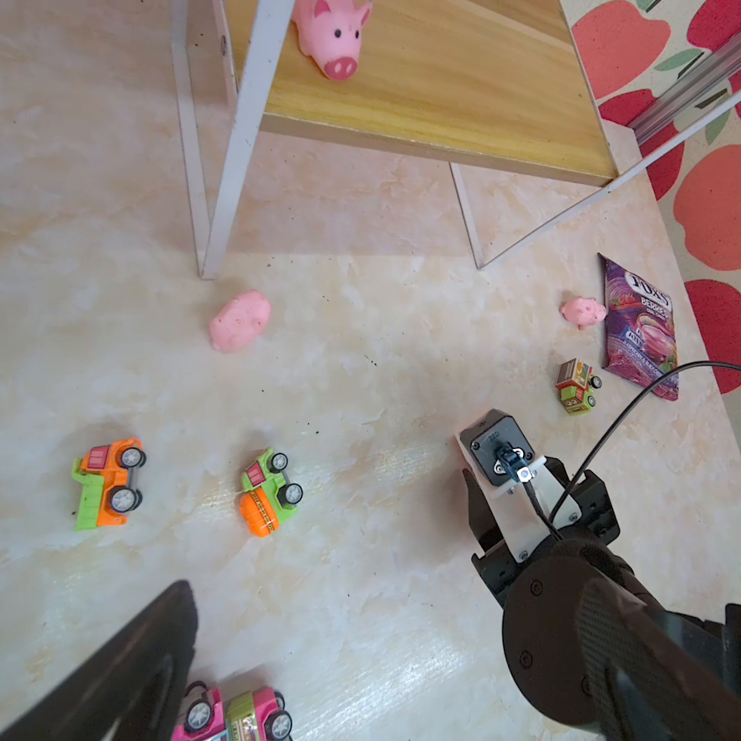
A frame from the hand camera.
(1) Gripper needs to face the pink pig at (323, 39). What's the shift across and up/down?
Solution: 0.029m to the left, 0.127m up
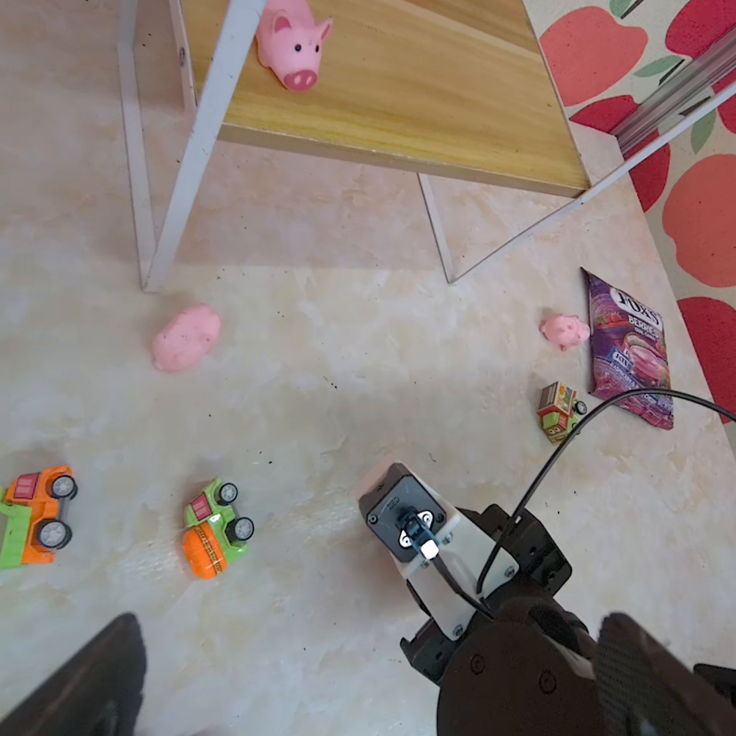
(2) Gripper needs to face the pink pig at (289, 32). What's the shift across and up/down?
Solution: 0.036m to the left, 0.110m up
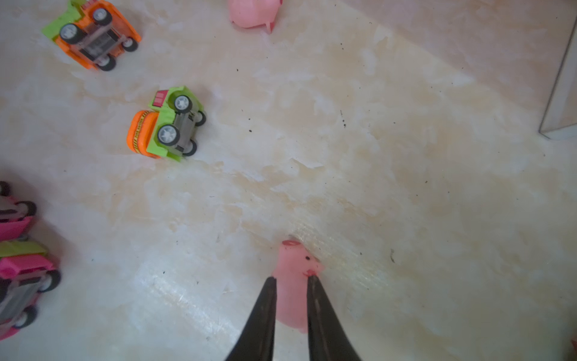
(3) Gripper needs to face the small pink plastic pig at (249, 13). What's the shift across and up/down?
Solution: 0.030m to the left, 0.121m up
